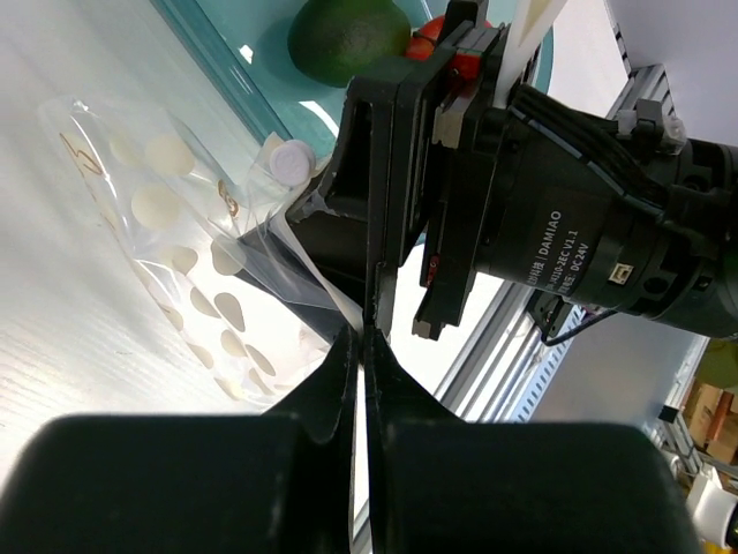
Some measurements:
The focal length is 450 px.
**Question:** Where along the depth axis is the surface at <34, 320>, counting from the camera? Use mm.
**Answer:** ~247 millimetres

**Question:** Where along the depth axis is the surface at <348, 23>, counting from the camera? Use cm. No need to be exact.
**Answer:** ~27 centimetres

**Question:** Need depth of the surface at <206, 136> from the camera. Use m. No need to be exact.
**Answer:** ~0.28 metres

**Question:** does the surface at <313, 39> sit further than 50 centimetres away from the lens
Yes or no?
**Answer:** no

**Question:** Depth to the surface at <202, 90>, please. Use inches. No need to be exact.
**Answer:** ~11 inches

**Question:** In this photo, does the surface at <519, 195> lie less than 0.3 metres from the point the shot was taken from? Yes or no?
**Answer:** yes

